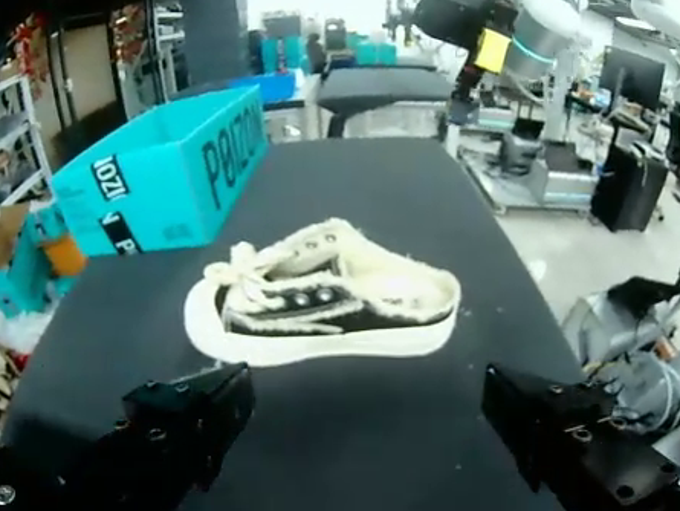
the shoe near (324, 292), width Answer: I'd say 11.7cm.
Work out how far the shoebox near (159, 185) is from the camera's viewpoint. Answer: About 35.0cm.
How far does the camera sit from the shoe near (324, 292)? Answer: Approximately 23.3cm.
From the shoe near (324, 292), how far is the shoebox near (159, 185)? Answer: 28.9cm or so.
